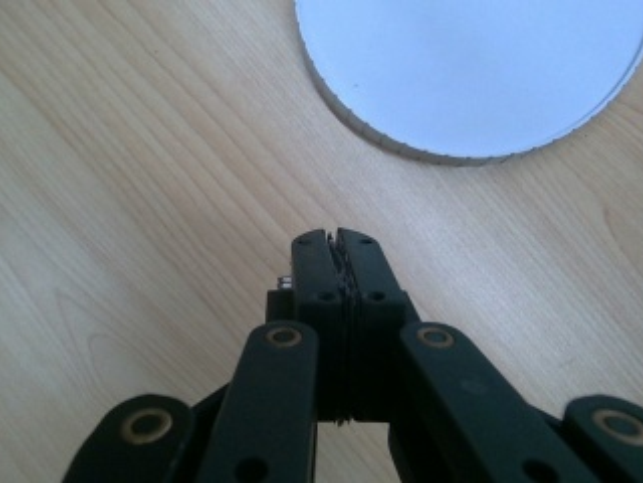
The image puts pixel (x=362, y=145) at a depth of 22.0 cm.
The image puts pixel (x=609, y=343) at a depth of 21.7 cm.
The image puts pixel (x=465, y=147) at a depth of 20.6 cm.
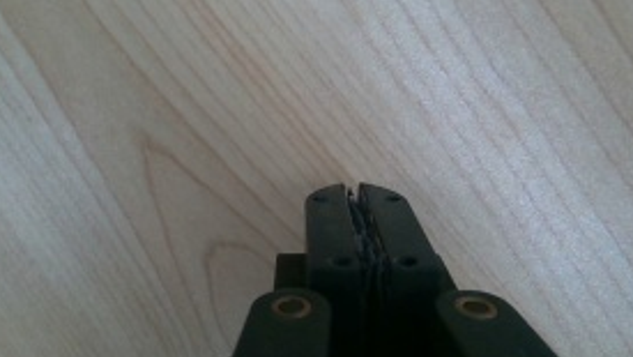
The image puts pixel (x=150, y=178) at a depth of 11.7 cm.
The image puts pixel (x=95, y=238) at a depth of 11.8 cm.
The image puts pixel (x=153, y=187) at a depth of 11.7 cm.
